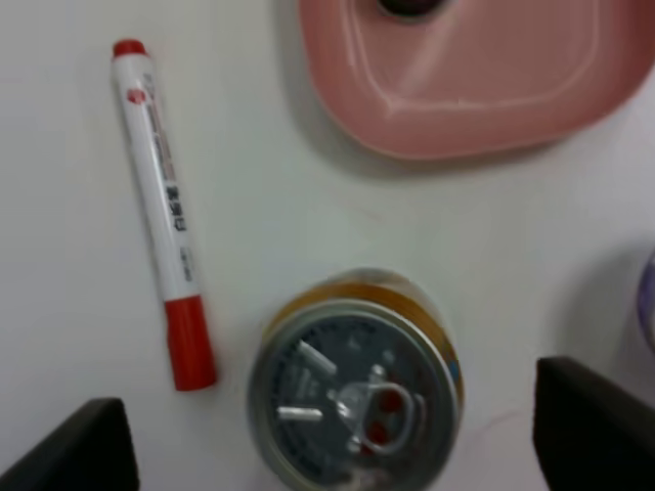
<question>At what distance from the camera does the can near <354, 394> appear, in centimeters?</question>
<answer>18.7</answer>
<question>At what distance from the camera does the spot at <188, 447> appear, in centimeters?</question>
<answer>29.0</answer>
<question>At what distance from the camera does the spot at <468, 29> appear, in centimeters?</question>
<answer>26.2</answer>
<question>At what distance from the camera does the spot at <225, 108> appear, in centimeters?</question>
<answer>28.5</answer>
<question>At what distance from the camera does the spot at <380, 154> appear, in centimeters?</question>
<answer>27.0</answer>
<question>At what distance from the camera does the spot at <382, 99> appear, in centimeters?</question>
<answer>26.7</answer>
